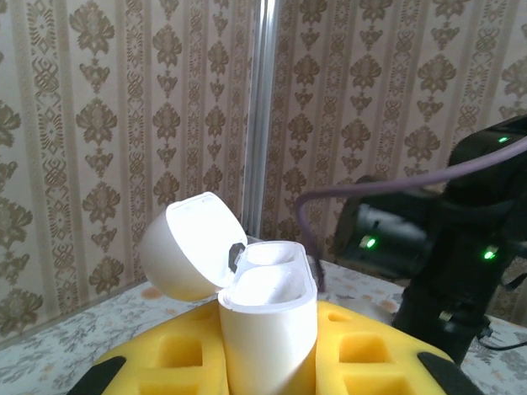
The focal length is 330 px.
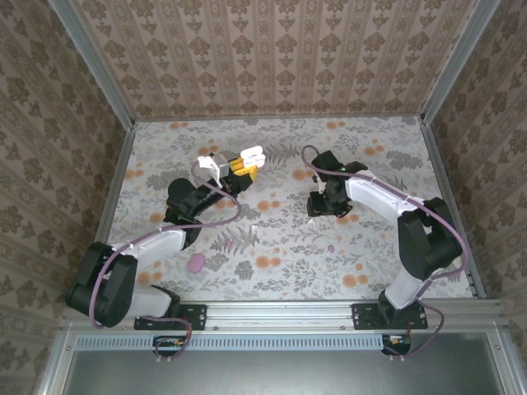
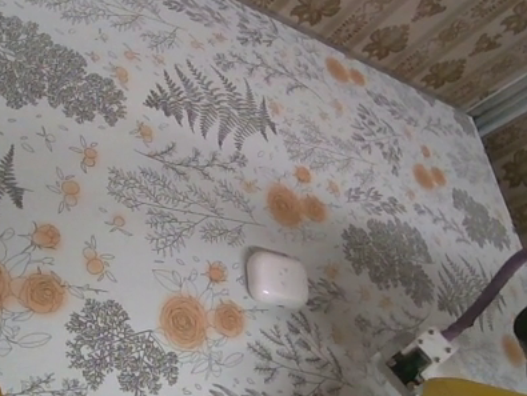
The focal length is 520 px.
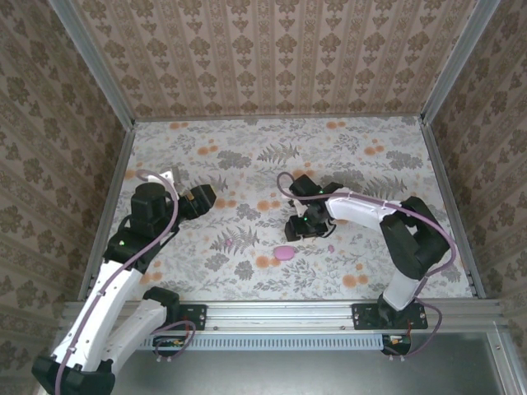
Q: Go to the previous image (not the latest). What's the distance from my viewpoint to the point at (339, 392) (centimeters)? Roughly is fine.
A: 45cm
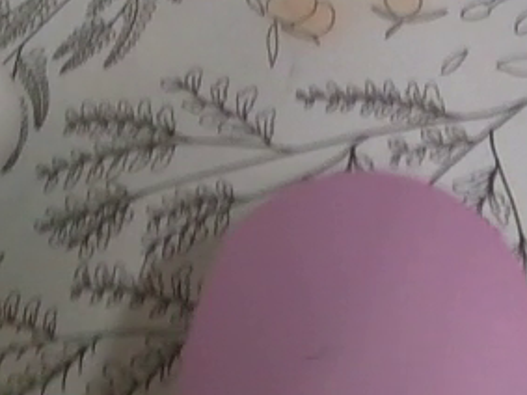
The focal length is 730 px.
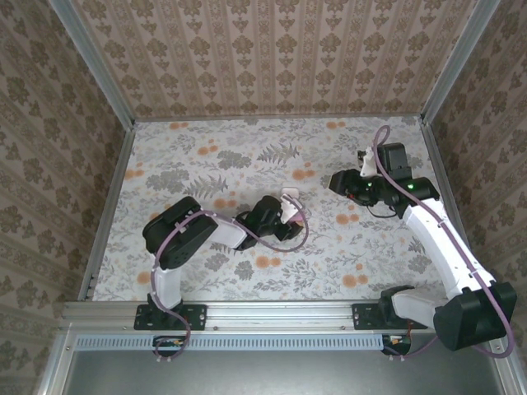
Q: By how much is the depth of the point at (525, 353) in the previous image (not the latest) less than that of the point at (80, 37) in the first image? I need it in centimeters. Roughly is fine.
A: 40cm
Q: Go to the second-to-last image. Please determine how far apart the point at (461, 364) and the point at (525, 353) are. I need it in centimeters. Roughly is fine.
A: 1cm
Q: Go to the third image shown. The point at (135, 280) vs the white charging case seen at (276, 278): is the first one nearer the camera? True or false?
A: true
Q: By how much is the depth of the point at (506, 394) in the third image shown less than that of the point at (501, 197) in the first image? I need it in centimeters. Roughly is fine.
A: 13cm
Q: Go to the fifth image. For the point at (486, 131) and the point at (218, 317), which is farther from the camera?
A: the point at (486, 131)
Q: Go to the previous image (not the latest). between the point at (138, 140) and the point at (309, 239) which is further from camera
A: the point at (138, 140)
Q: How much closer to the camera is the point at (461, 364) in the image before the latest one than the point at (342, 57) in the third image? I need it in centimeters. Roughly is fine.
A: 65cm
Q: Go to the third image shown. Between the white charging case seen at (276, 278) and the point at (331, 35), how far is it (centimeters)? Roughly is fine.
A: 45cm
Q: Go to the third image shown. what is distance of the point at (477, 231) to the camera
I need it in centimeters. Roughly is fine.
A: 74cm
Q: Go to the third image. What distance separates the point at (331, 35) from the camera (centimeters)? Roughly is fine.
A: 75cm
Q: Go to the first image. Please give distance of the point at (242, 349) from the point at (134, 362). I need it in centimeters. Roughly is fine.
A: 2cm
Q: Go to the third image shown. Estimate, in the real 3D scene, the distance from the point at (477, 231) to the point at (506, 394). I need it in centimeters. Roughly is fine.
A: 71cm
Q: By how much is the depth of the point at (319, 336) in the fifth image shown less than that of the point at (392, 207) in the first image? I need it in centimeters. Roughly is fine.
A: 16cm
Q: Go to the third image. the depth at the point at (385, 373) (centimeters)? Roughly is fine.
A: 35cm
